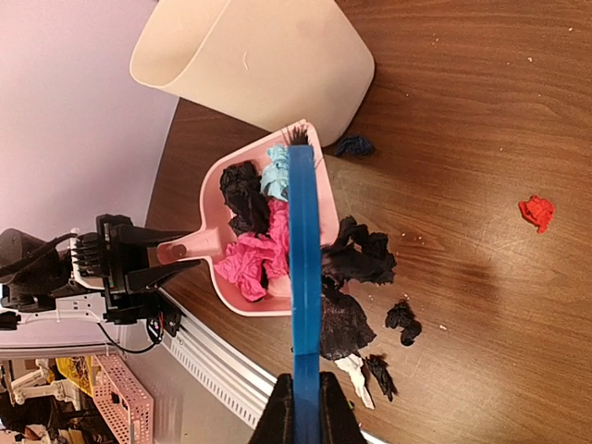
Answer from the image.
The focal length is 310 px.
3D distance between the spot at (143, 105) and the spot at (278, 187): 69 centimetres
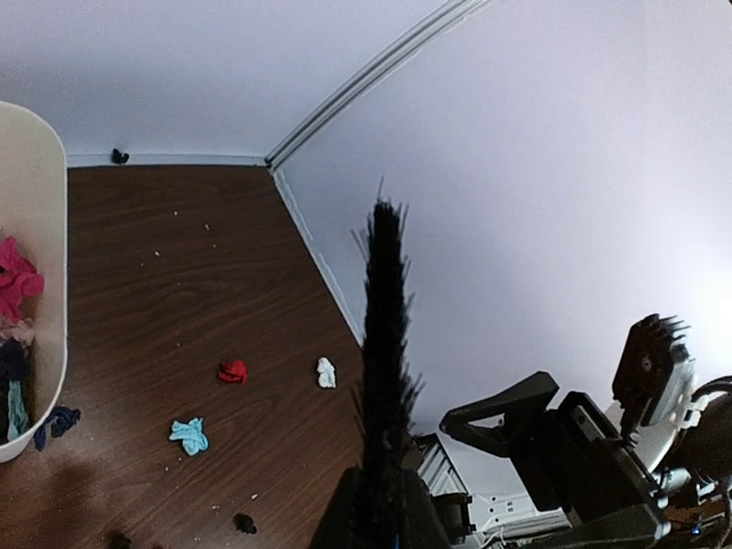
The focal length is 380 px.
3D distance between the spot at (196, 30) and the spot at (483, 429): 54 centimetres
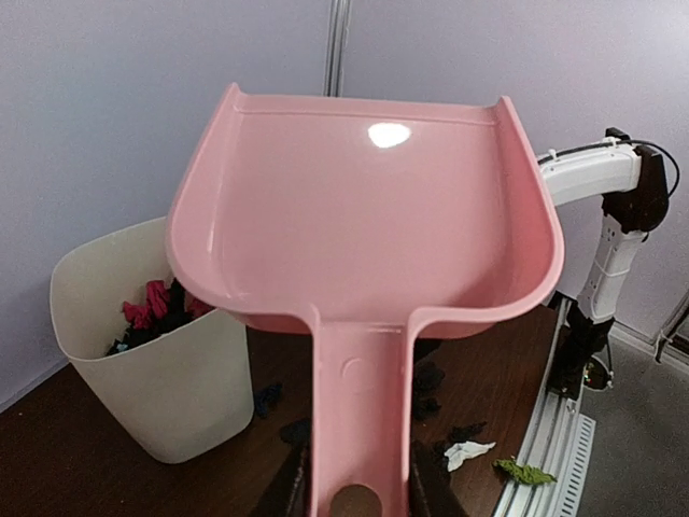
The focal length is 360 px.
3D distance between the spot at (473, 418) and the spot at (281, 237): 52 centimetres
